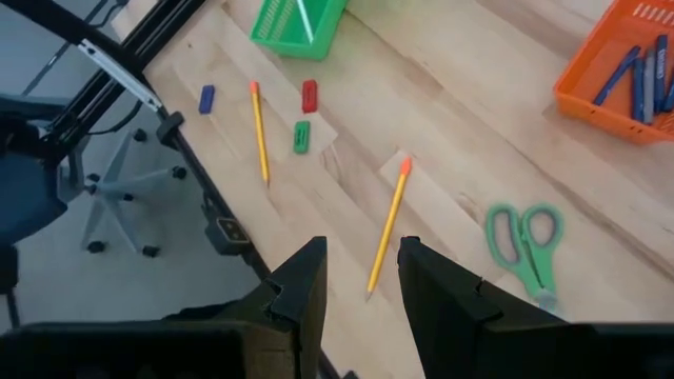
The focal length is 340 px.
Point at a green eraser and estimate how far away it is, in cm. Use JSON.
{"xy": [300, 146], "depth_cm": 48.9}
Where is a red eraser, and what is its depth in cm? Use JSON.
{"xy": [310, 87], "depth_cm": 50.6}
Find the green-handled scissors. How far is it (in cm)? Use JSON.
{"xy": [530, 266], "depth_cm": 35.5}
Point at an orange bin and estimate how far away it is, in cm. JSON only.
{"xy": [637, 20], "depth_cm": 36.8}
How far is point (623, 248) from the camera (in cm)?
33.5
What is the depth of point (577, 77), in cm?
37.1
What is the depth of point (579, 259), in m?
0.347
